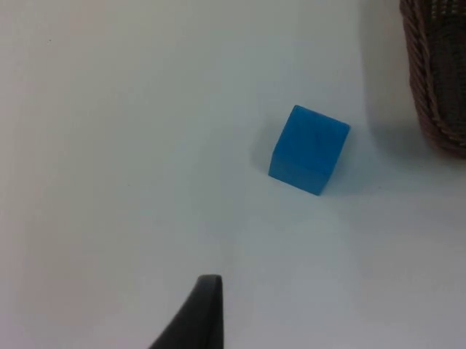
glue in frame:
nope
